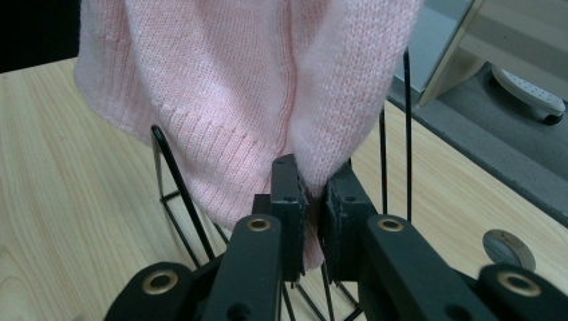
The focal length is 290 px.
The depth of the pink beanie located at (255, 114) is 13.3 centimeters.
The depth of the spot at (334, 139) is 8.5 centimeters.
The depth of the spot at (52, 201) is 28.2 centimeters.
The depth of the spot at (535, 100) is 138.4 centimeters.
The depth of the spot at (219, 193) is 15.1 centimeters.
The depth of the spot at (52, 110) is 36.0 centimeters.
